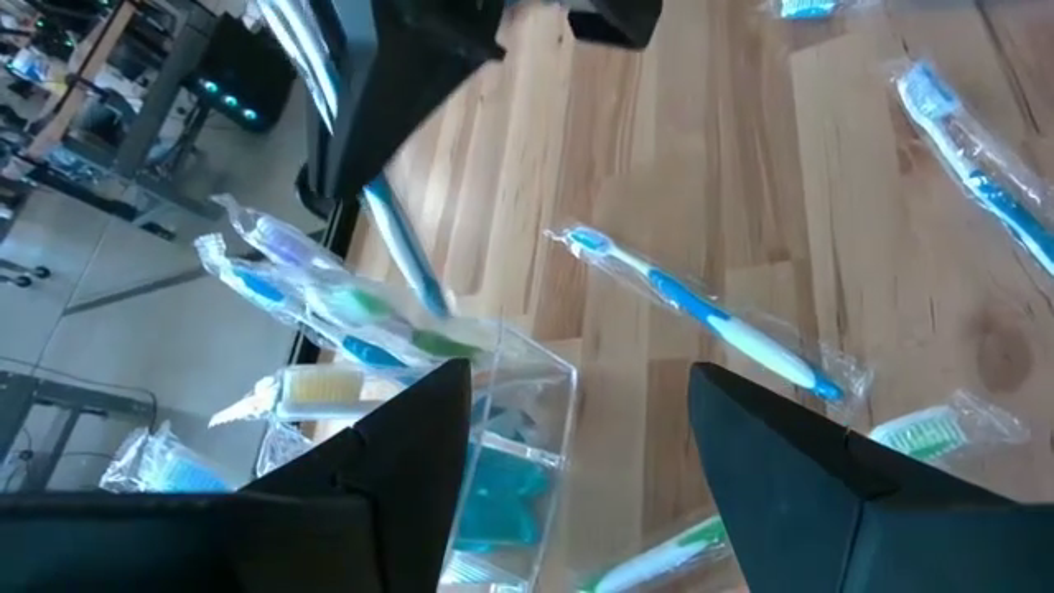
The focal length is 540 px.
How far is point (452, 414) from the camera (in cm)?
8.9
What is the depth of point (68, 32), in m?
2.947
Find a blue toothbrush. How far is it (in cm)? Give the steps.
Pixel: (590, 244)
Opposite edges: (569, 232), (842, 395)
Apparent span = √((842 - 569)² + (395 - 232)²) = 318 px
True span ≈ 19.0 cm
Depth = focal length × true span / apparent span = 540 × 19.0 / 318 = 32.3 cm
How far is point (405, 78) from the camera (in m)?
0.180
